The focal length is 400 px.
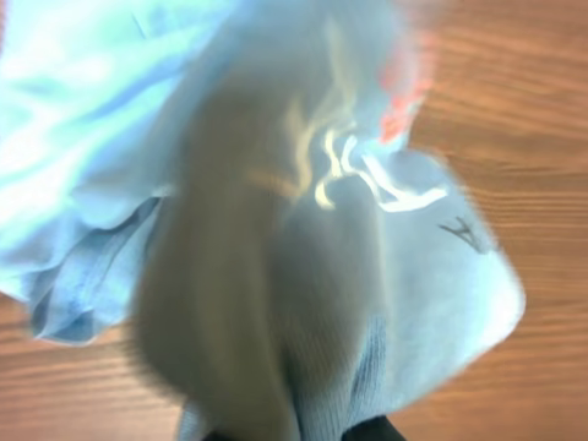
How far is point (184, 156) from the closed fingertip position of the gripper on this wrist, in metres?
0.148

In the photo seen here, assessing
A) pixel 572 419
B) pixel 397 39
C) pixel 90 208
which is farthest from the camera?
pixel 572 419

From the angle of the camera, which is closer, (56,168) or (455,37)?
(56,168)

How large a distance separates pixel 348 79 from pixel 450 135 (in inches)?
2.84

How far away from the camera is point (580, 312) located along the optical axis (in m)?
0.278

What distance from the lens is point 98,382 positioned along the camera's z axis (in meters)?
0.243

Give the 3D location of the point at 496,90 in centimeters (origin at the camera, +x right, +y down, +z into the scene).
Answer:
(12.4, -8.0, 23.8)

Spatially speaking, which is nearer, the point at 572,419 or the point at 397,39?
the point at 397,39

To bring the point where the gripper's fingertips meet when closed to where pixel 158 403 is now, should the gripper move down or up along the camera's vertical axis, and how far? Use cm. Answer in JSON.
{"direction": "down", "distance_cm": 8.0}

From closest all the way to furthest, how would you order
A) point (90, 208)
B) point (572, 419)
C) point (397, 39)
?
point (90, 208) < point (397, 39) < point (572, 419)

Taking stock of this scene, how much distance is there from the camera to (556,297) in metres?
0.273

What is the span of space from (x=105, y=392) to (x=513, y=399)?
0.920 feet

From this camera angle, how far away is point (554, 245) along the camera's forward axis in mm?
265

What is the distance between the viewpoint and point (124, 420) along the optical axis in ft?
0.819

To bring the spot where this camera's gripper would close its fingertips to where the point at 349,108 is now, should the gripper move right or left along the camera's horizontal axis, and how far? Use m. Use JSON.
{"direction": "right", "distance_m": 0.030}

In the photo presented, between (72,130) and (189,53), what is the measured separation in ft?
0.237

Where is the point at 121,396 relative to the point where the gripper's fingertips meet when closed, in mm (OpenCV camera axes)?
(-108, 74, 151)

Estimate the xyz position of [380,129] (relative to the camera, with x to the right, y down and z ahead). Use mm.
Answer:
(51, -54, 232)

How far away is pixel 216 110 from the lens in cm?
21.6

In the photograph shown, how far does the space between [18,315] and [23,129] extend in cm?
10.5

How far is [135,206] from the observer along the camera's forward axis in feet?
0.661

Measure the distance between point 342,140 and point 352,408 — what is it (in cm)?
18.6

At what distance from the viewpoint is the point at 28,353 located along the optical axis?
234 millimetres

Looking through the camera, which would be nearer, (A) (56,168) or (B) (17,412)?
(A) (56,168)

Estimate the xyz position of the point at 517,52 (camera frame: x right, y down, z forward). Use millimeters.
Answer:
(135, -102, 234)

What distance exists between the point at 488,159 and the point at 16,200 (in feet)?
0.864

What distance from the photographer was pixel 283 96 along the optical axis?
0.221m
